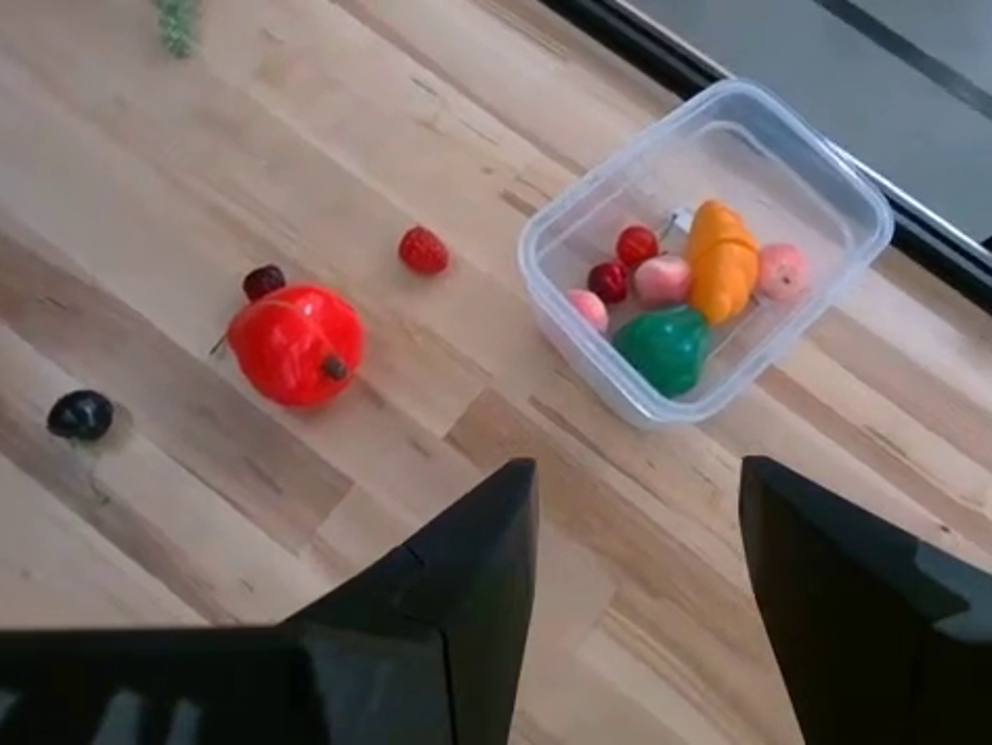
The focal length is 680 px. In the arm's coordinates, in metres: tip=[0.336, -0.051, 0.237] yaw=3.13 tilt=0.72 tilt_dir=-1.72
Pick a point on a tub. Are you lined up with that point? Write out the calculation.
Tub: at (816, 196)
Where the gripper would land if it went straight down: (550, 573)
Offset right in the picture ≈ 0.139 m
Offset up in the picture ≈ 0.195 m
Picture right, in the arm's axes = (cos(yaw), sin(yaw)) = (cos(3.13), sin(3.13)) = (-1.000, 0.012)
Picture up, in the arm's axes = (-sin(yaw), cos(yaw)) = (-0.012, -1.000)
Move = offset right * picture right + offset up * picture up = 0.139 * (-1.000, 0.012) + 0.195 * (-0.012, -1.000) = (-0.141, -0.193) m
Target = tip + move = (0.336, -0.051) + (-0.141, -0.193) = (0.195, -0.244) m
Distance to move = sqrt((-0.141)^2 + (-0.193)^2) = 0.239 m
Lined up (within 0.02 m)? 0.239 >= 0.02, so no
